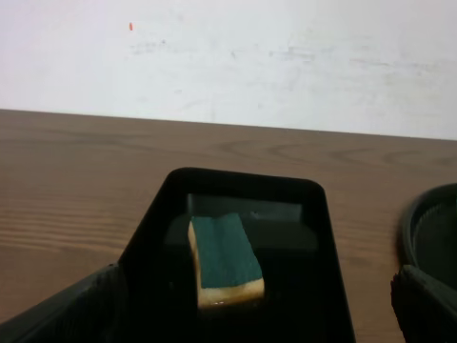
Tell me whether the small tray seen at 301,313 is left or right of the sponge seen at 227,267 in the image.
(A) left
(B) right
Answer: (B)
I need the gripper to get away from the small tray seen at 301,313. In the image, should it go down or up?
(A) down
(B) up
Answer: (B)
